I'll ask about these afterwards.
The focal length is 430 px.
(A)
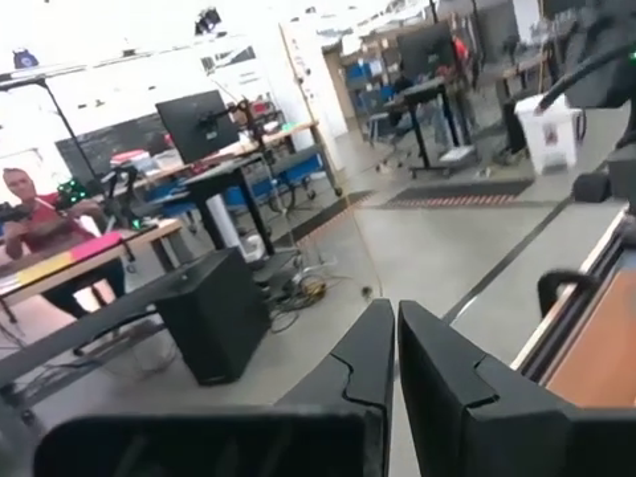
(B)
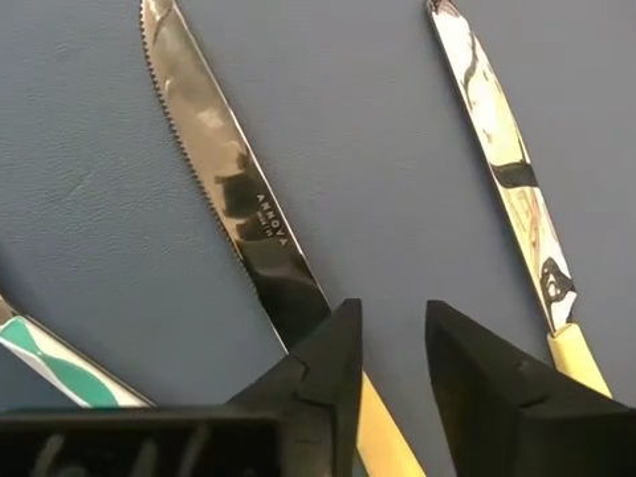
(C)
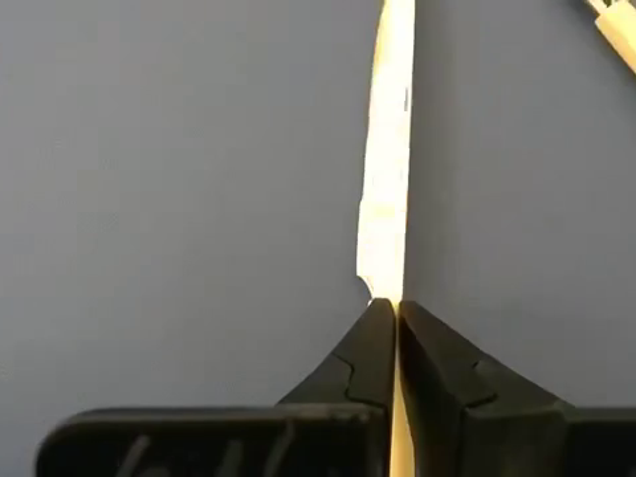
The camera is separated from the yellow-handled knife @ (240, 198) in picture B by 0.1 m.
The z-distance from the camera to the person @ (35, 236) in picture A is 2.7 m.
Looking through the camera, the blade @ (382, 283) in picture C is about 0.1 m away.
